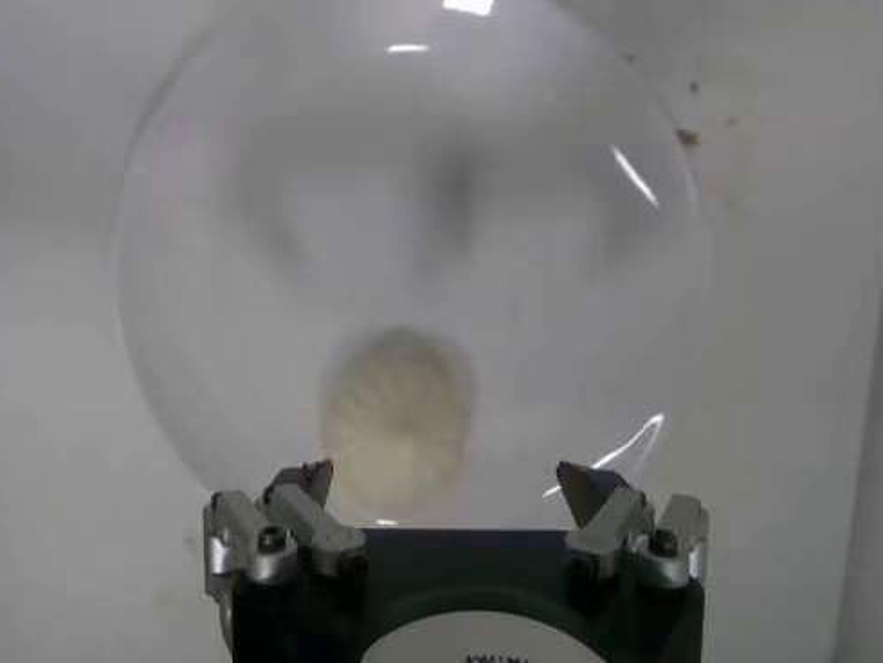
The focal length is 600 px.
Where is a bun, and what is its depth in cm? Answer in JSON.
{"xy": [399, 406], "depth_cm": 33.3}
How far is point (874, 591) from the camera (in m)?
0.384
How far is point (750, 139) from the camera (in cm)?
35.7
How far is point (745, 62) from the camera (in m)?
0.353
